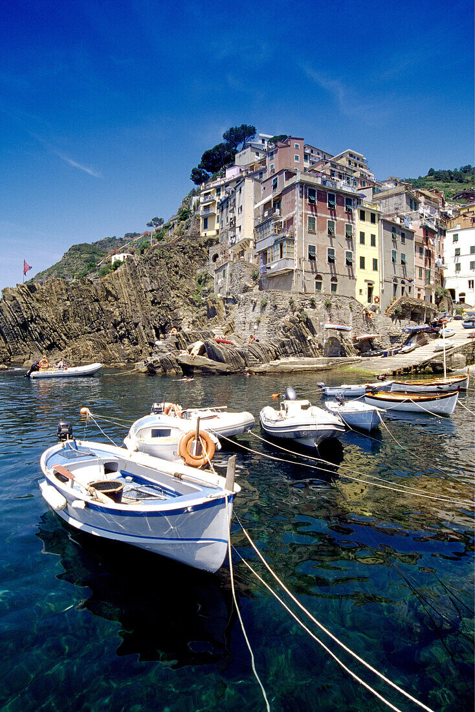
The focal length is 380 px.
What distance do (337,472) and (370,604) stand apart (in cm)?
555

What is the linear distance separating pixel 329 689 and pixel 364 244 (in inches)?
2004

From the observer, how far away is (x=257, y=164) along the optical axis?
69.2 m

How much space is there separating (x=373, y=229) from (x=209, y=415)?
147 feet

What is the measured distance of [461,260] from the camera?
192 ft

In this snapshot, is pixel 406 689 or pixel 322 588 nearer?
pixel 406 689

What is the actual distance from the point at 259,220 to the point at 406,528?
162ft

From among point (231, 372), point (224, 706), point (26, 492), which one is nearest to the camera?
point (224, 706)

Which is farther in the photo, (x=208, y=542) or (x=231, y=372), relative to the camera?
(x=231, y=372)

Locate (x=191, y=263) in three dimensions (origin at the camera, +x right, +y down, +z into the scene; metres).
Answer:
(-7.98, -16.01, 65.88)

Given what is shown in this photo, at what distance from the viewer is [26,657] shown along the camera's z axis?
15.8 feet

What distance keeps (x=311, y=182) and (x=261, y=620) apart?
47115 millimetres

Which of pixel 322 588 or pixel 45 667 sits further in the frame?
pixel 322 588

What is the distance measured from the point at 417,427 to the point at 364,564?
11413mm

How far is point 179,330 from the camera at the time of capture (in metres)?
53.8

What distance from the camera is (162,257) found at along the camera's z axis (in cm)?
6359

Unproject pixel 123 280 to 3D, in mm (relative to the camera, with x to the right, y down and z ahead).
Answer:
(-17357, -11522, 58406)

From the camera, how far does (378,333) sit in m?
46.6

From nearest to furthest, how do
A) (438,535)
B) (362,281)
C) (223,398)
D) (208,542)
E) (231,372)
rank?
(208,542) < (438,535) < (223,398) < (231,372) < (362,281)

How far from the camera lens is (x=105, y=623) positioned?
5.36 m

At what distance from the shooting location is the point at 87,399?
24.8 meters

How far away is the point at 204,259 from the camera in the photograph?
6694cm

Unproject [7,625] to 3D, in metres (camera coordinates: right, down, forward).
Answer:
(-3.21, 3.77, 5.34)
